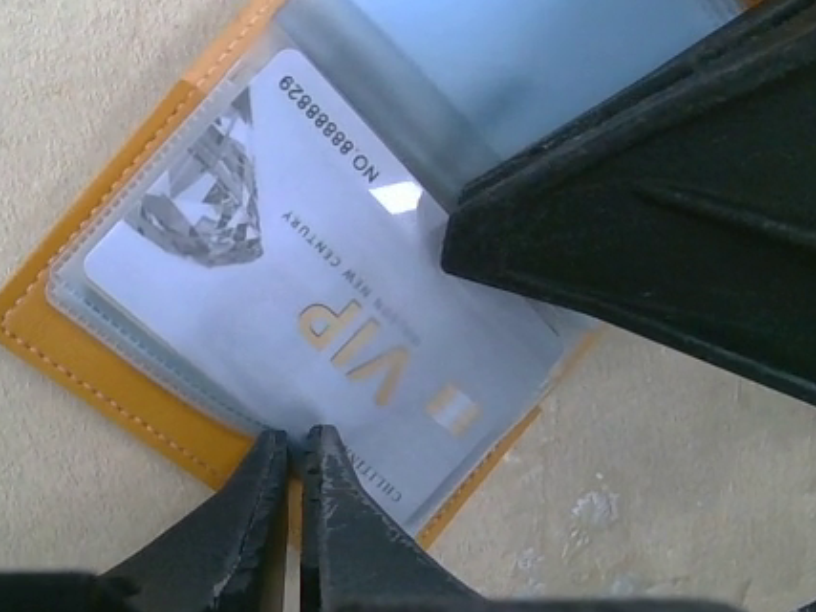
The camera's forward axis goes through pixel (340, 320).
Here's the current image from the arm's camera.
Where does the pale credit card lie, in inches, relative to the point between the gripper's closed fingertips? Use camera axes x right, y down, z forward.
(-0.1, -1.5, -0.2)
